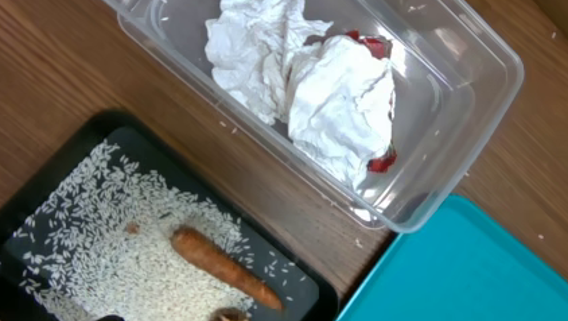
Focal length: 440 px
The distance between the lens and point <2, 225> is 40 cm.
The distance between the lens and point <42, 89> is 41 cm.
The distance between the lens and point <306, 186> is 43 cm.
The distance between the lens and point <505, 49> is 35 cm.
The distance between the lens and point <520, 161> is 46 cm.
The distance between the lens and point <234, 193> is 43 cm.
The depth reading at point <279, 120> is 41 cm.
